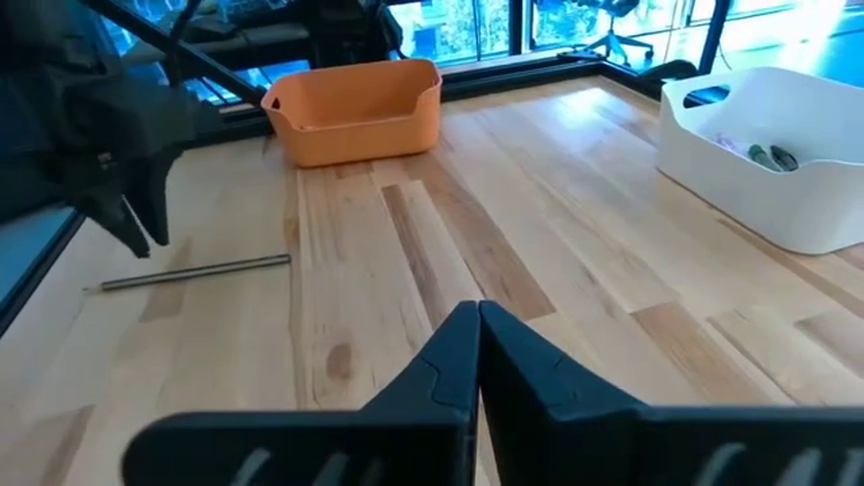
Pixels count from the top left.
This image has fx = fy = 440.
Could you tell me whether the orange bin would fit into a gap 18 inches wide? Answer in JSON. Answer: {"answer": true}
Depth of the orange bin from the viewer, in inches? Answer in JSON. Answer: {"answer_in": 19}
